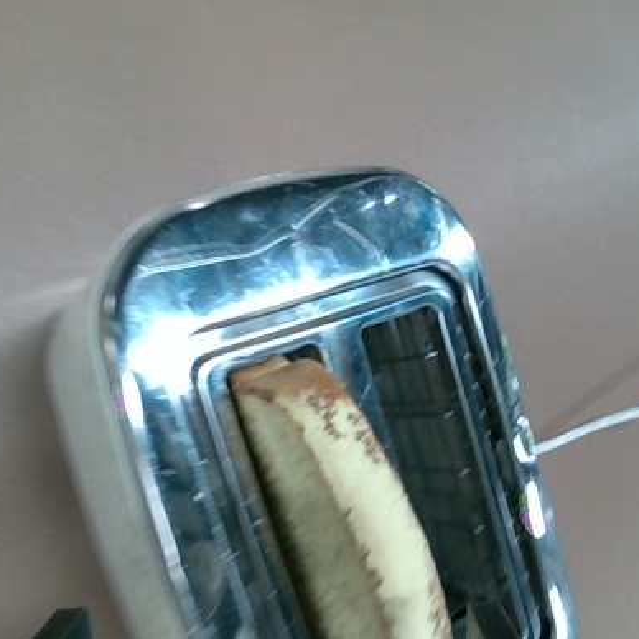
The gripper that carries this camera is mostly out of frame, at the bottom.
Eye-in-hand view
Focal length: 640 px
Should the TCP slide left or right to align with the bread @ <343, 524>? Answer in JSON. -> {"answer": "right"}
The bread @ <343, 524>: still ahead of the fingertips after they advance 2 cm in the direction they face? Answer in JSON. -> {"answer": false}
